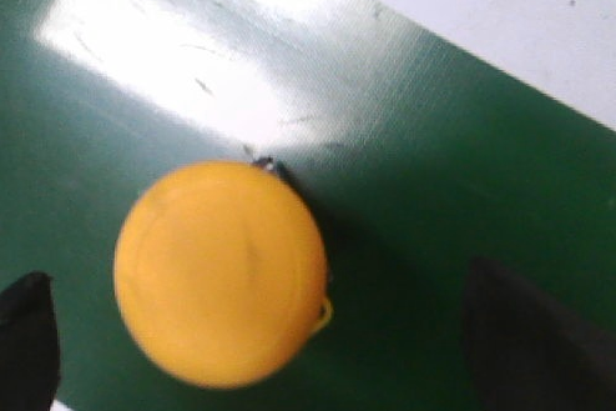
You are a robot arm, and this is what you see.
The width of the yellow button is 40 millimeters.
